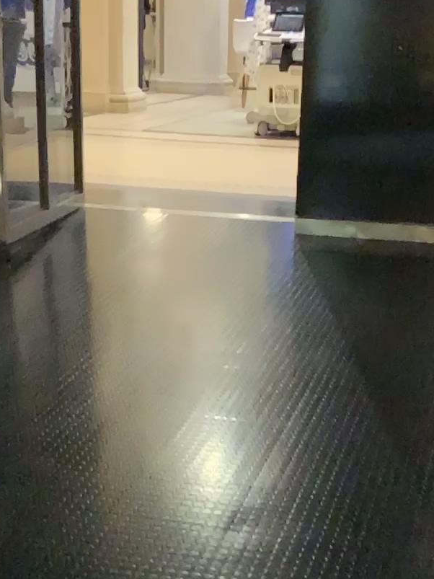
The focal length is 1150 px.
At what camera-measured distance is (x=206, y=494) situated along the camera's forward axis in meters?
3.25

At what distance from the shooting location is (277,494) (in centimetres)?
325

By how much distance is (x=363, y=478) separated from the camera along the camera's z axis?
11.0ft

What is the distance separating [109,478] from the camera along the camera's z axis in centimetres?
335
